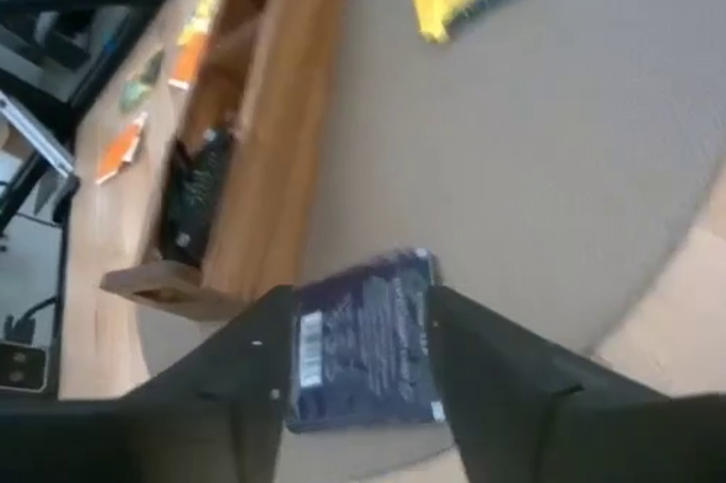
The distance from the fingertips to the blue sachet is 0.077 m.
